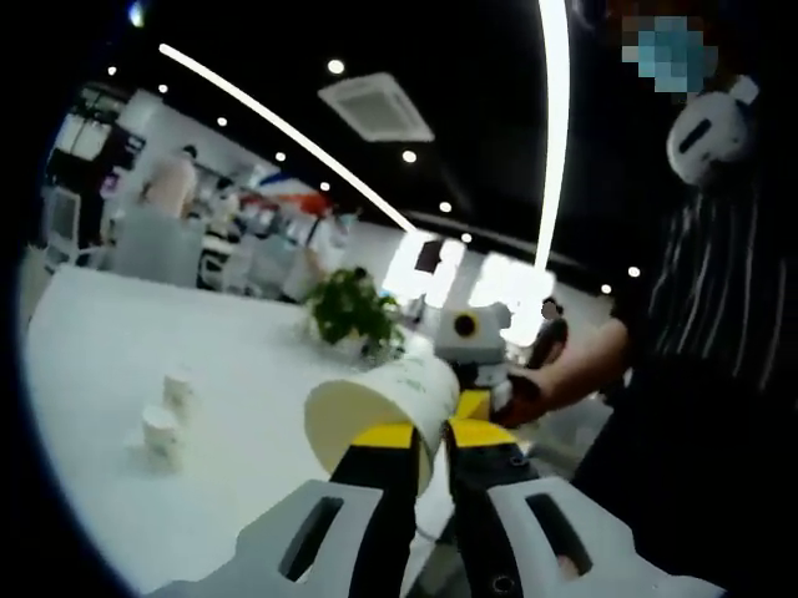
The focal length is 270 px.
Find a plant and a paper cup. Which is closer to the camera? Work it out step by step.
Plant: at (347, 305), depth ~ 81.4 cm
Paper cup: at (414, 389), depth ~ 13.2 cm
Depths: 13.2 < 81.4
Closer: paper cup
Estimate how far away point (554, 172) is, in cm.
211.0
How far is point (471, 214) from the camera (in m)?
4.731
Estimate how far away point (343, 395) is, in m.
0.119
